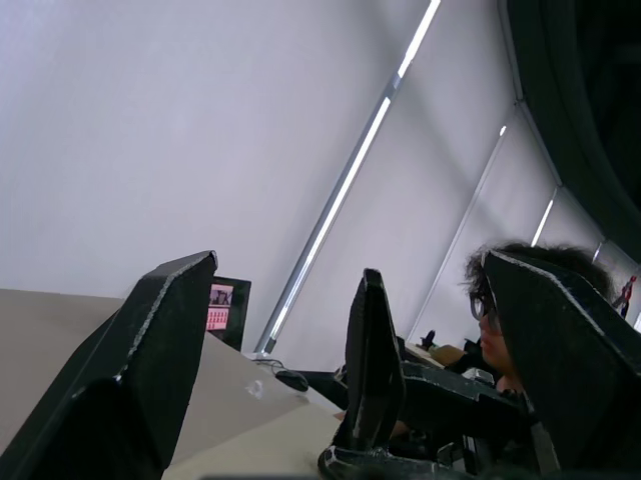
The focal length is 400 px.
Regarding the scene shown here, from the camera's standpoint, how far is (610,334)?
0.206 ft

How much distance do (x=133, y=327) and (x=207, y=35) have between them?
991 mm

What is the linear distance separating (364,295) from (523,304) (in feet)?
0.158

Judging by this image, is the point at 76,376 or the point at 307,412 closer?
the point at 76,376

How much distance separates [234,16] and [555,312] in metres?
1.041

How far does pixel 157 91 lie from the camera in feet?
2.824

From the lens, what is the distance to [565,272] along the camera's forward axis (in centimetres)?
7.7

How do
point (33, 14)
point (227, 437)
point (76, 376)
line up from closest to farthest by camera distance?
point (76, 376)
point (227, 437)
point (33, 14)

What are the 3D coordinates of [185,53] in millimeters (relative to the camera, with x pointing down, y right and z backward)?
(-416, -303, -879)

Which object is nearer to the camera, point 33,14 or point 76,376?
point 76,376

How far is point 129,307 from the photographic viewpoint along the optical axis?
0.068m

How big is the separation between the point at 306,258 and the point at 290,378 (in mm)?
464

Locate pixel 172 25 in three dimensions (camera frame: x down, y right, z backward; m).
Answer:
(-0.461, -0.320, -0.845)

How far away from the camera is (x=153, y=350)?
0.066 m

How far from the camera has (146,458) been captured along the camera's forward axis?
0.068 metres

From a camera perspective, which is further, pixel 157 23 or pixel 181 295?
pixel 157 23

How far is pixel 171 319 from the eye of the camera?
0.240ft

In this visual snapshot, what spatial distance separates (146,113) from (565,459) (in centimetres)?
94.9

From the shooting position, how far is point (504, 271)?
94 millimetres

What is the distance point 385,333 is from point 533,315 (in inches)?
1.94

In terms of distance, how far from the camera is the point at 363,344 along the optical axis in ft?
0.405

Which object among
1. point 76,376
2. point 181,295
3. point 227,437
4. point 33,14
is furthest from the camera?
point 33,14

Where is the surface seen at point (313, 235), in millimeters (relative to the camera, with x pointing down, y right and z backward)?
(-11, -23, -1290)
